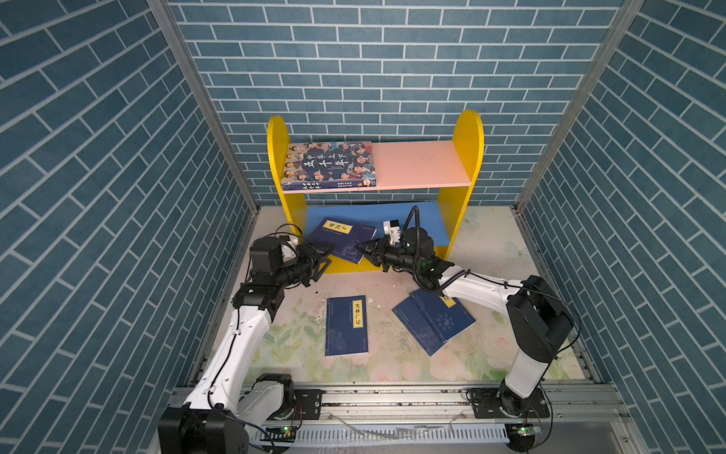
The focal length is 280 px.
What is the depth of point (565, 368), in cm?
81.8
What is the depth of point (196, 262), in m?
0.882
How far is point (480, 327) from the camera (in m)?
0.895
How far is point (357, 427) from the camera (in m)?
0.721
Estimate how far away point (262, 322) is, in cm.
52.6
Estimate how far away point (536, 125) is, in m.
0.994
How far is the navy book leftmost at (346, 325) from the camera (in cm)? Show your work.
Edges: (325, 325), (366, 325)
True size ≈ 13.2 cm
Size in the image = 366 - 325 = 41 px
Depth = focal length * true size / size in the image = 280 * 13.2 / 41 = 90.1 cm
